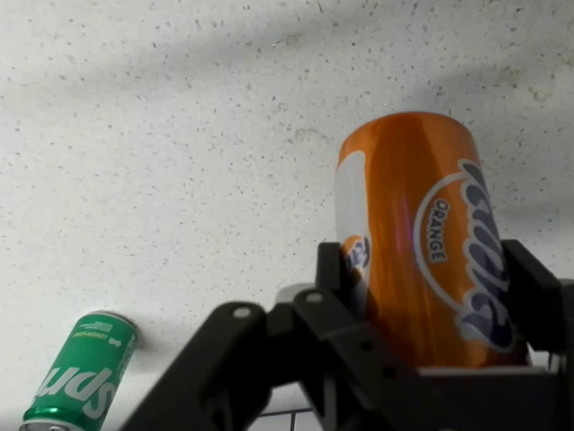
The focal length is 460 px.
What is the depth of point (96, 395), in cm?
36.3
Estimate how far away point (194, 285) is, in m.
0.388
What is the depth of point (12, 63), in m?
0.274
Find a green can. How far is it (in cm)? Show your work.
Pixel: (65, 416)
Edges: (52, 366), (112, 400)
Size in pixels = √((112 - 52)² + (400 - 366)²) = 69 px
Real size ≈ 5.4 cm
Depth = focal length · real size / size in pixels = 460 · 5.4 / 69 = 36.0 cm
